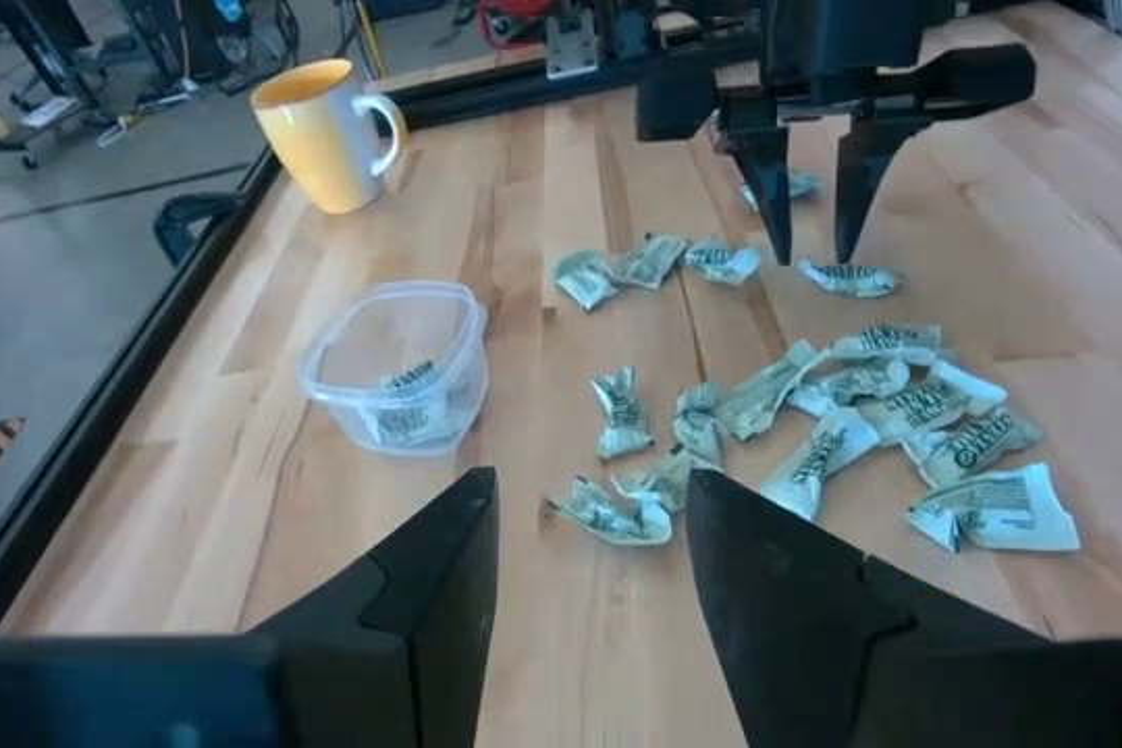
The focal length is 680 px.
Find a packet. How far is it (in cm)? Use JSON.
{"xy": [1000, 508], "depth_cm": 25.4}
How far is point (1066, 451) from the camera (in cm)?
27.3
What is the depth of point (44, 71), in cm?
376.6
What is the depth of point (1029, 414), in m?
0.290
